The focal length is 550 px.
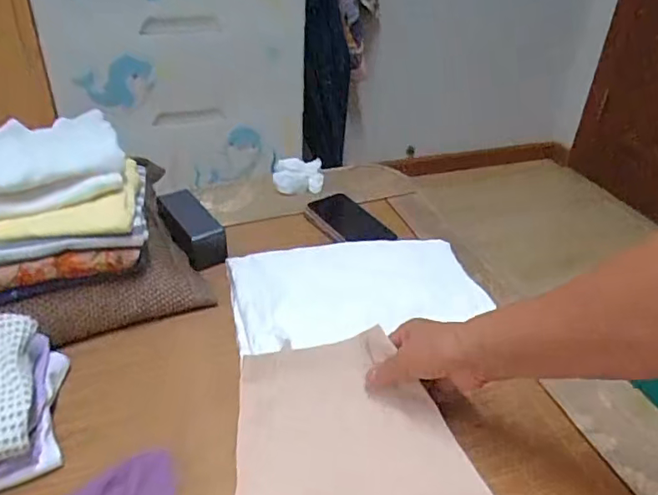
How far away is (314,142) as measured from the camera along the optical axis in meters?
1.746

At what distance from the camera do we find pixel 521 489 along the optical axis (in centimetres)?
49.0

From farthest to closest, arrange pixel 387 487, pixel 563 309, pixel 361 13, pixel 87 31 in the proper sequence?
pixel 361 13
pixel 87 31
pixel 387 487
pixel 563 309

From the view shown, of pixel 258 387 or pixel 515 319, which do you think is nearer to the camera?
pixel 515 319

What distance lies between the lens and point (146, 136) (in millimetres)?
1278

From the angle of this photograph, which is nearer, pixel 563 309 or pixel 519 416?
pixel 563 309

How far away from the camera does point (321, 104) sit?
1633 mm

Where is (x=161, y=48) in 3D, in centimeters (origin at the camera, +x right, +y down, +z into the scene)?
(-39.0, -46.4, 127.2)

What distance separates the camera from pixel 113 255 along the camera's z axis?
58.7 cm

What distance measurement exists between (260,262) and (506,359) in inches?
13.81

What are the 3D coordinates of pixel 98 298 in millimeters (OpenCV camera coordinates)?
(-263, 59, 623)

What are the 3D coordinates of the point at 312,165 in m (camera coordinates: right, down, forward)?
(-0.027, -0.138, 0.913)

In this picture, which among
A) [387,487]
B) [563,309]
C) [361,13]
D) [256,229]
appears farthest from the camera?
[361,13]

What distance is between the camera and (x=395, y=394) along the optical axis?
536mm

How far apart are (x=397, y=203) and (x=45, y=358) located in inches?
20.89

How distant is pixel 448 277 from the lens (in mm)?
689

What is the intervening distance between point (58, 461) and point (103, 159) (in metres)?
0.307

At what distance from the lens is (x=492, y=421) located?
1.782 ft

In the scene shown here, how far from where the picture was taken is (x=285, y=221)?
0.833 metres

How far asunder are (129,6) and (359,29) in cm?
66.0

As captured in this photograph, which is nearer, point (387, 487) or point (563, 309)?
point (563, 309)

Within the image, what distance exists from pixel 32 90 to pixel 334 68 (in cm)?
73.6

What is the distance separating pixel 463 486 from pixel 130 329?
1.312 feet
